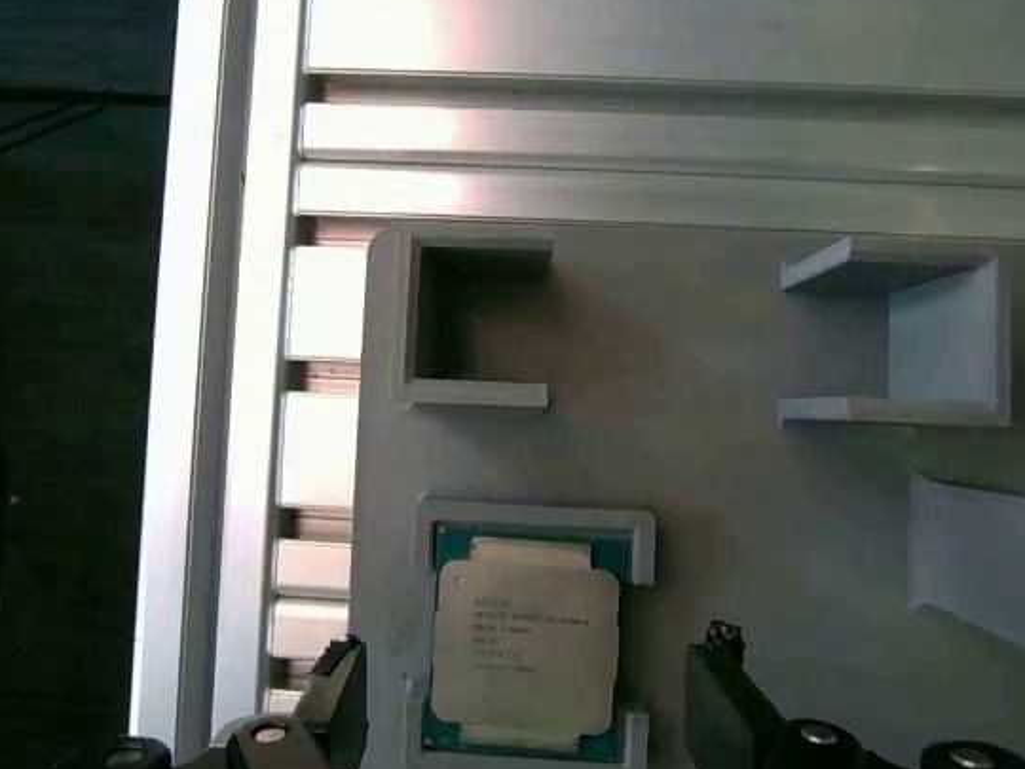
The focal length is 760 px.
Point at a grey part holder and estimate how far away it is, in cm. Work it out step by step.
Location: (948, 297)
Edges: (894, 423), (897, 240)
Size in pixels = sqrt((897 - 894)**2 + (423 - 240)**2) = 183 px
True size ~ 3.8 cm
Distance = focal length * true size / size in pixels = 760 * 3.8 / 183 = 15.8 cm
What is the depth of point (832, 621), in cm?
18.8
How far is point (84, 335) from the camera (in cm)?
107.2
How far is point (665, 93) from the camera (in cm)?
20.4
